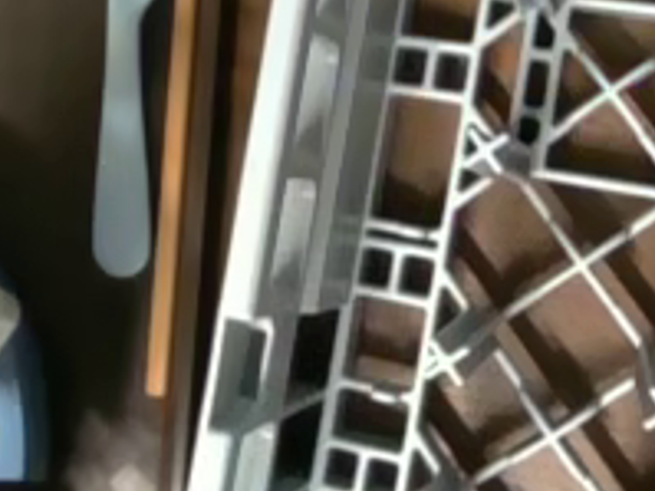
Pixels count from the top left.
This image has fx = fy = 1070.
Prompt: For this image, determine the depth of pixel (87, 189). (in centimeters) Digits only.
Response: 39.2

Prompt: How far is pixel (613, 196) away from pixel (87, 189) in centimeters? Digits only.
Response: 18.6

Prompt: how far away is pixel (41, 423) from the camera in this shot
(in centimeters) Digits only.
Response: 39.1

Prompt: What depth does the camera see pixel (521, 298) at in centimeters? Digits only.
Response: 34.6

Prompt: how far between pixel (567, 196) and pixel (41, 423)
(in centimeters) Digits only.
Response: 20.3

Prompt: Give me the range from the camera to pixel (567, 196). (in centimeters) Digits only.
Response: 34.6

